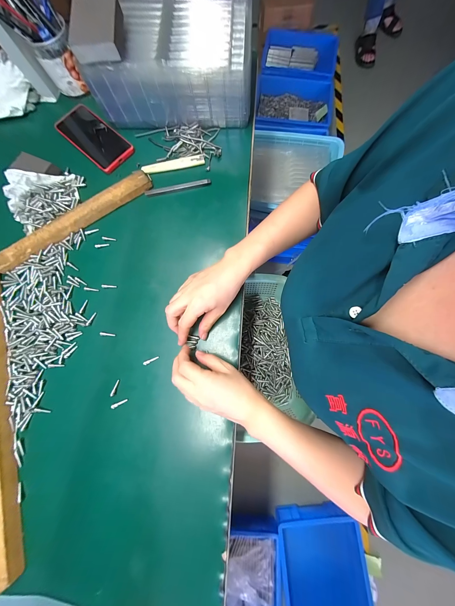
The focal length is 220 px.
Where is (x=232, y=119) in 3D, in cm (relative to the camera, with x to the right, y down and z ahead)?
(1.0, -35.4, 41.5)

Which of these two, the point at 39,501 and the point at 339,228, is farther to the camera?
the point at 39,501

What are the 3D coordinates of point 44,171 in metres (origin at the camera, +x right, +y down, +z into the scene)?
(-0.334, -0.242, 0.416)

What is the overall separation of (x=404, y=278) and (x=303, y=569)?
4.640 ft

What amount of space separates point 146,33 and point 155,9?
0.163 feet

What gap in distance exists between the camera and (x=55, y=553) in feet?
1.02

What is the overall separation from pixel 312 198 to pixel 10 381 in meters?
0.54

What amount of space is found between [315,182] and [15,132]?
2.047 feet

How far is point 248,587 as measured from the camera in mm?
766

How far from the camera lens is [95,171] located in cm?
42.7

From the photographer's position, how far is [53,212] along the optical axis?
40.3cm

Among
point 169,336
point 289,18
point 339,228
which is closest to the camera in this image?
point 339,228

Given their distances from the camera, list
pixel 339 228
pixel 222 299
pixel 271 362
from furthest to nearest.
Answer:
pixel 271 362, pixel 222 299, pixel 339 228

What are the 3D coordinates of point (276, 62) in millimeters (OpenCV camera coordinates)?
(277, -1343, 1185)

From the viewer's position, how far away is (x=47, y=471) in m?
0.34

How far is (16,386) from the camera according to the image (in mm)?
356

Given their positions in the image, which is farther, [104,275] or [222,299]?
[104,275]

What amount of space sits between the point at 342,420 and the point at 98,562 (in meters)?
0.38

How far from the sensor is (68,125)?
0.52 meters

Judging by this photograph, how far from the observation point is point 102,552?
0.31 meters

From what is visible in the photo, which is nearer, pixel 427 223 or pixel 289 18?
pixel 427 223

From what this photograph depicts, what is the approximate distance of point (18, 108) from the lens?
44.6 centimetres

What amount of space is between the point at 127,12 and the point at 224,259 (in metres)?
0.44
